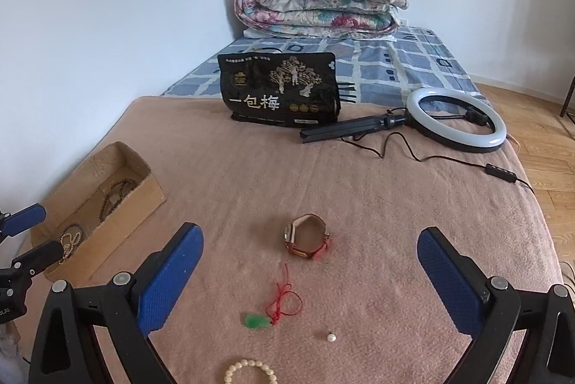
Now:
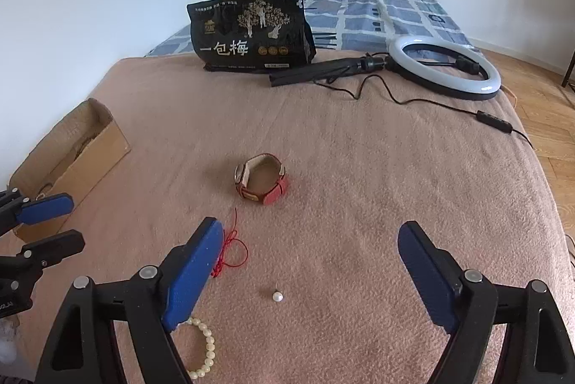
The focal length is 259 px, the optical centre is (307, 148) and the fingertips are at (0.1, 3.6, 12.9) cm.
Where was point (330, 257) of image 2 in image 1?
[372, 302]
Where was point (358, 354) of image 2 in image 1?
[397, 377]
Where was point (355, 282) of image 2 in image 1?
[393, 321]
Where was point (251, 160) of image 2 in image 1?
[297, 220]
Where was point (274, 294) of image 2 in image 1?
[328, 335]
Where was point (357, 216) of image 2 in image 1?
[392, 267]
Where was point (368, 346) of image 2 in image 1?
[405, 370]
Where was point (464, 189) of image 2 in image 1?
[477, 238]
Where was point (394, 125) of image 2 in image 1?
[416, 182]
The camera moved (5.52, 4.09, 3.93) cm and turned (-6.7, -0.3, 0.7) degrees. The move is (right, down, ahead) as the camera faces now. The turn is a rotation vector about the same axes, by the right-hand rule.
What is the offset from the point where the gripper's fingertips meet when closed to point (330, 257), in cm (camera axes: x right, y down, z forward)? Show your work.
Match in image 1: (372, 302)
Lens distortion: too large to triangulate
Depth ≈ 23.0 cm
Right of the camera ≈ 2.2 cm
Down from the camera ≈ 10.2 cm
Offset = (right, down, depth) - fingertips = (2.2, 10.2, 23.0) - (0.1, 3.6, 12.9) = (2.1, 6.6, 10.1) cm
Between the fingers? no
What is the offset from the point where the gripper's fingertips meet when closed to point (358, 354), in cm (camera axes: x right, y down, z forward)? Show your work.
Match in image 1: (397, 377)
Lens distortion: too large to triangulate
Depth ≈ 16.3 cm
Right of the camera ≈ 4.2 cm
Down from the camera ≈ 17.2 cm
Offset = (right, down, depth) - fingertips = (4.2, 17.2, 16.3) - (0.1, 3.6, 12.9) = (4.1, 13.6, 3.4) cm
Between the fingers? no
